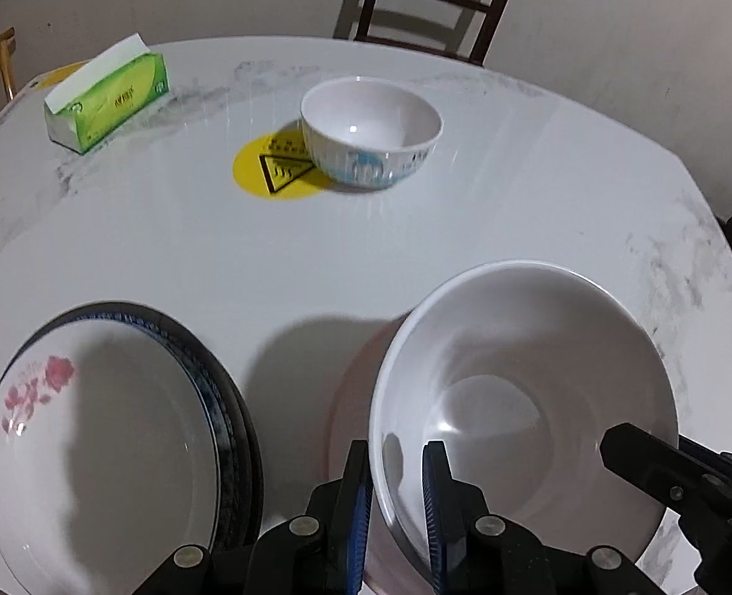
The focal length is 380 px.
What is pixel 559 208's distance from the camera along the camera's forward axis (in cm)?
35.5

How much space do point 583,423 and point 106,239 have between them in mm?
347

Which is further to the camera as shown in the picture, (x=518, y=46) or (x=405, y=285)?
(x=518, y=46)

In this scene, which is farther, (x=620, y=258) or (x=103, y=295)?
(x=620, y=258)

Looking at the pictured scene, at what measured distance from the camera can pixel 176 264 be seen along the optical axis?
257 millimetres

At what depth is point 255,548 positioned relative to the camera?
6.5cm

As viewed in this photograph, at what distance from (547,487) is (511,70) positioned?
1.251 m

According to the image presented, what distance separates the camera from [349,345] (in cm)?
24.3

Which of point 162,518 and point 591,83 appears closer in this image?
point 162,518

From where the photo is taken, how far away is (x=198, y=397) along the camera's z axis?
17.2cm

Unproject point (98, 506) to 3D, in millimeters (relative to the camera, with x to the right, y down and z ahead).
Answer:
(-163, 113, 159)

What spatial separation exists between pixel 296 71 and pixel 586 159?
389 millimetres

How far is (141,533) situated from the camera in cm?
15.8

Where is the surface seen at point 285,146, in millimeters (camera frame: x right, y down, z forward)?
(-76, -143, 336)

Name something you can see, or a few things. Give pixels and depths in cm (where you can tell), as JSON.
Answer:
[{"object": "patterned bowl", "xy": [370, 131], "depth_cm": 34.2}, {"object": "pink bowl", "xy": [352, 424]}, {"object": "yellow sticker", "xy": [265, 172], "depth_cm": 31.5}, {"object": "flowered plate", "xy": [97, 467], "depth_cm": 17.2}, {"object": "tissue box", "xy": [106, 97]}, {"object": "white bowl", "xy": [527, 405], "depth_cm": 15.2}]

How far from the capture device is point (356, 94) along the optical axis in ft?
1.031

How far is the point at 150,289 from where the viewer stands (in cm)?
24.4

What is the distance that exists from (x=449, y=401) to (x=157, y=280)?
0.714ft
